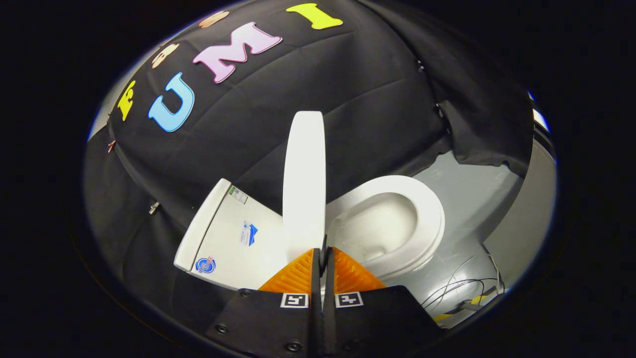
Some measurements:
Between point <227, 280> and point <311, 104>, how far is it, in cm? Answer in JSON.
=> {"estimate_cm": 72.7}
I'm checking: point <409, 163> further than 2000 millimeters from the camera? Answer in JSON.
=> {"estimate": false}
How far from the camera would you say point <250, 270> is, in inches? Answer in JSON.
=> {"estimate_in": 11.2}
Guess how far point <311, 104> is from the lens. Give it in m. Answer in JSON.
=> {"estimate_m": 0.604}
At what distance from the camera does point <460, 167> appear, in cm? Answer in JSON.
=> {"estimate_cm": 69.2}
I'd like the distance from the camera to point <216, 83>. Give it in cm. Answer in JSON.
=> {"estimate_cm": 44.7}
